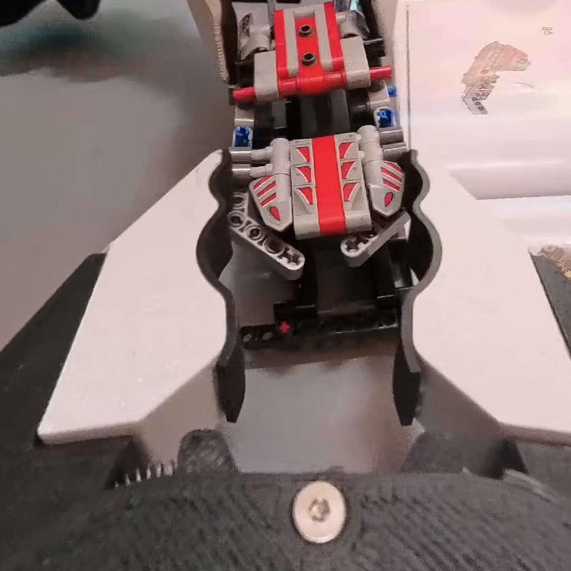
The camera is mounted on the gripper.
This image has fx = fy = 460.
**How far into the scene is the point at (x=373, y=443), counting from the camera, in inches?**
6.9 inches or so.

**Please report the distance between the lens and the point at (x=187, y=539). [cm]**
Around 5.5 centimetres.

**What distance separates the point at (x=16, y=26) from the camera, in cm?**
Roughly 38.5 centimetres from the viewpoint.

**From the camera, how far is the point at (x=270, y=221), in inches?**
Depth: 5.6 inches.

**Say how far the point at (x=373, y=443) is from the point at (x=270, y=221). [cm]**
Best guess: 8.9 centimetres.

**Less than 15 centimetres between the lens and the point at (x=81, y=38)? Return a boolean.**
False

